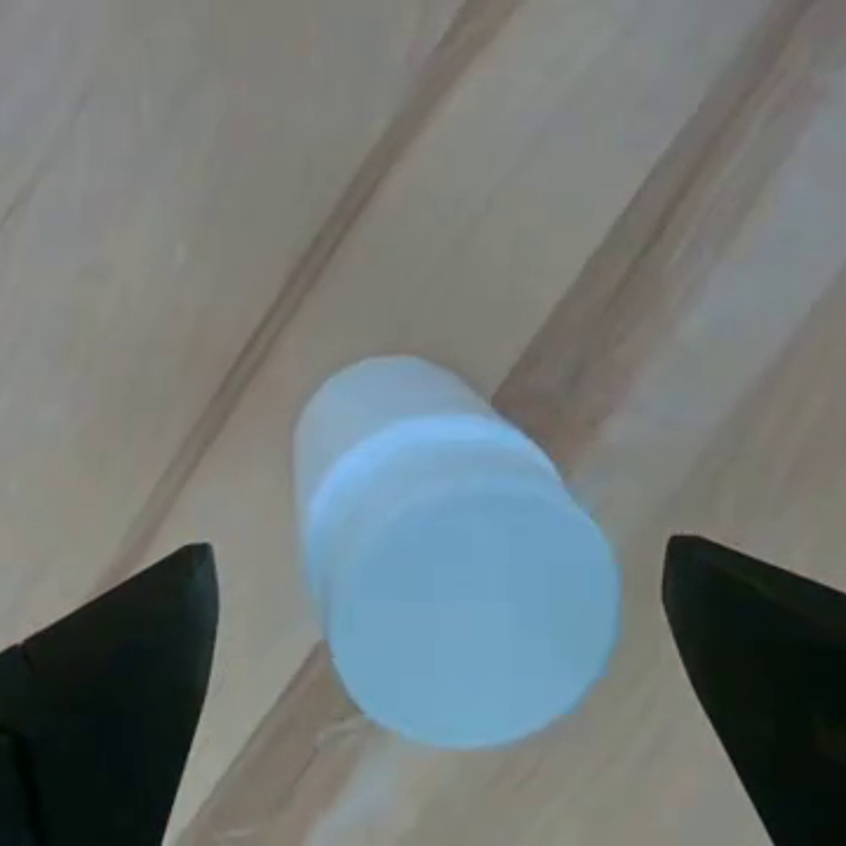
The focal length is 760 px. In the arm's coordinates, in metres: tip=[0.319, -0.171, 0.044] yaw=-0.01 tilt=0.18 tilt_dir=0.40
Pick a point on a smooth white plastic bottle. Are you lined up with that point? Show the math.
Smooth white plastic bottle: at (461, 574)
Where the gripper would land: (436, 563)
Error right in the image ≈ -0.002 m
Error up in the image ≈ 0.008 m
Image right, in the arm's axes = (cos(yaw), sin(yaw)) = (cos(-0.01), sin(-0.01)) = (1.000, -0.010)
Image up, in the arm's axes = (-sin(yaw), cos(yaw)) = (0.010, 1.000)
Move = error right * image right + error up * image up = -0.002 * (1.000, -0.010) + 0.008 * (0.010, 1.000) = (-0.002, 0.008) m
Target = tip + move = (0.319, -0.171) + (-0.002, 0.008) = (0.317, -0.163) m
Distance to move = sqrt((-0.002)^2 + 0.008^2) = 0.008 m
Lined up (within 0.02 m)? 0.008 < 0.02, so yes
